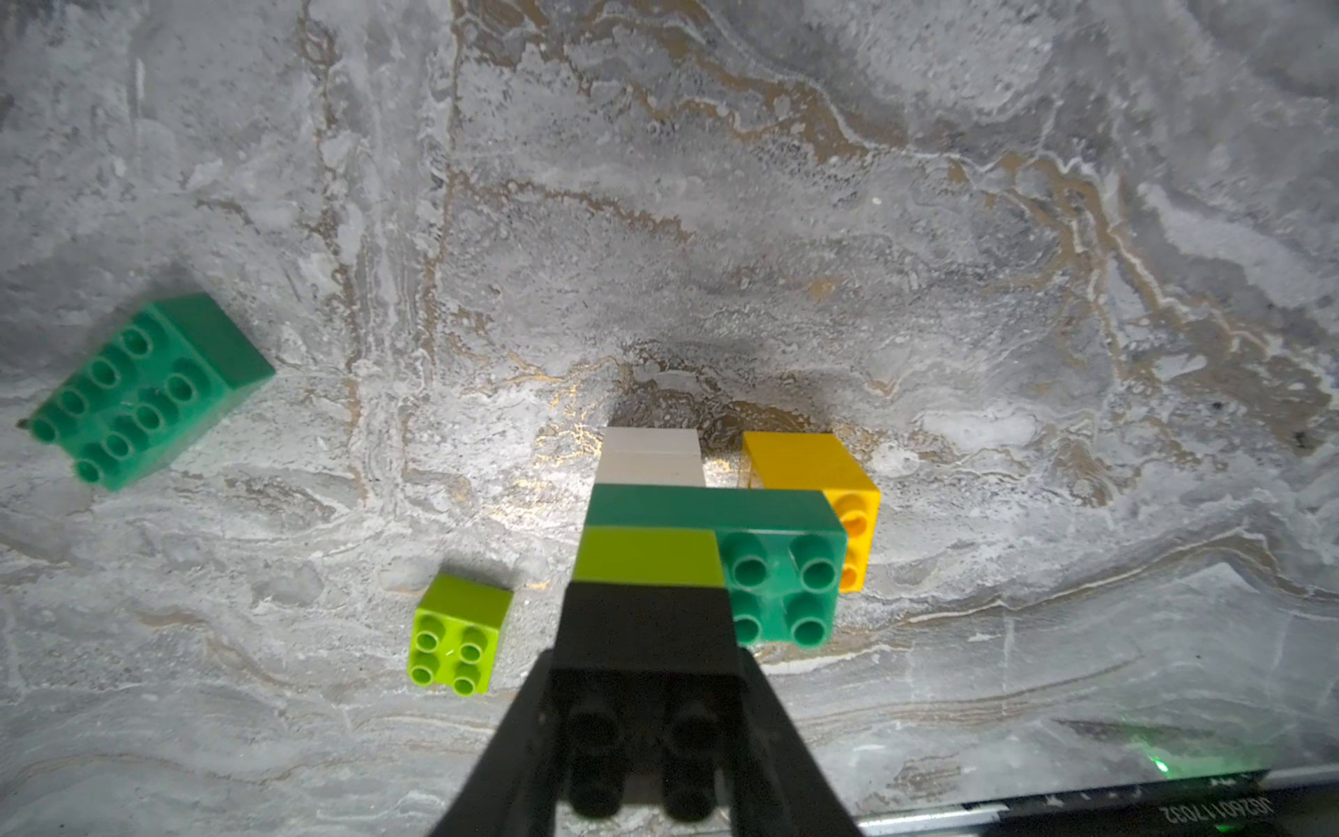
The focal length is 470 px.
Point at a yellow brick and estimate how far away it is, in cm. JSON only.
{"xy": [788, 460], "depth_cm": 14.5}
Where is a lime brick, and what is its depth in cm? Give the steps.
Pixel: (462, 608)
Endpoints: (413, 624), (496, 646)
Span in pixels = sqrt((496 - 413)^2 + (646 - 624)^2) = 86 px
Physical span: about 3.0 cm
Depth = focal length * physical span / span in pixels = 470 * 3.0 / 86 = 16.4 cm
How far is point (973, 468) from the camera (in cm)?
16.4
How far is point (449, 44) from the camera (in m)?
0.12
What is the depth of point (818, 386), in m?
0.15
